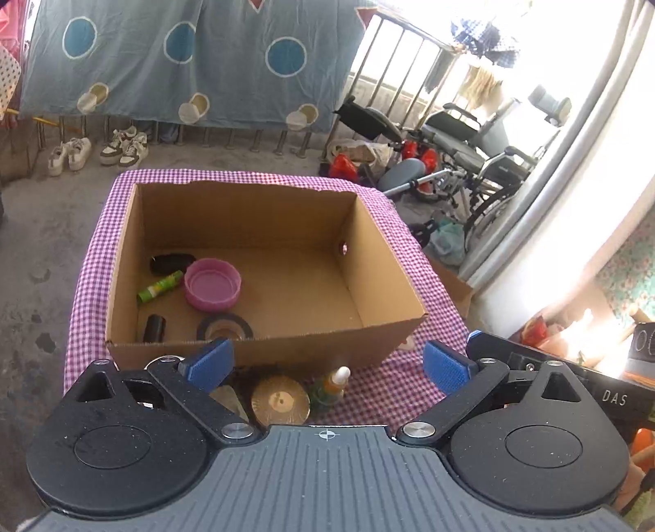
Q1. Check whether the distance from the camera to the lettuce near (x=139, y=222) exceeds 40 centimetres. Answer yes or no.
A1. I'd need a view that shows the lettuce, and this one doesn't.

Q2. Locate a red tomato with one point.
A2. I can't answer that: there isn't a red tomato in the photo.

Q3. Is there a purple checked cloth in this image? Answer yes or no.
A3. Yes

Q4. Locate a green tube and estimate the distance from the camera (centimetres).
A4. (x=160, y=287), 32.1 centimetres

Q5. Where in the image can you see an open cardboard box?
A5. (x=384, y=262)

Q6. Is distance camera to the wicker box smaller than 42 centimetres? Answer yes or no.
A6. I don't see the wicker box anywhere in the frame.

